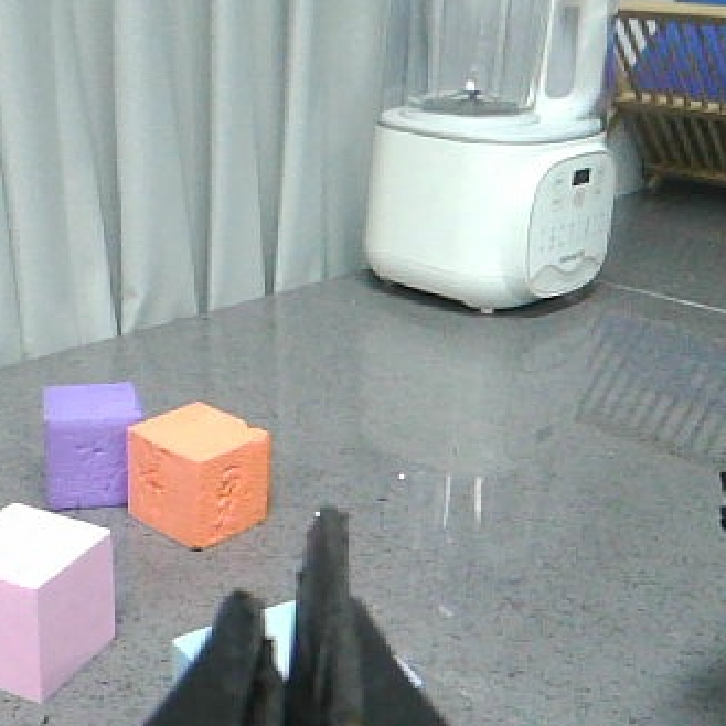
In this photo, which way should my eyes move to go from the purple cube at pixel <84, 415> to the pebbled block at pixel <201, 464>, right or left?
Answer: right
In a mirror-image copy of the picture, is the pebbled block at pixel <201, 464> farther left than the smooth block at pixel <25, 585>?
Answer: yes
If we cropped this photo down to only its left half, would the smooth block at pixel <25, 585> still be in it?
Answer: yes
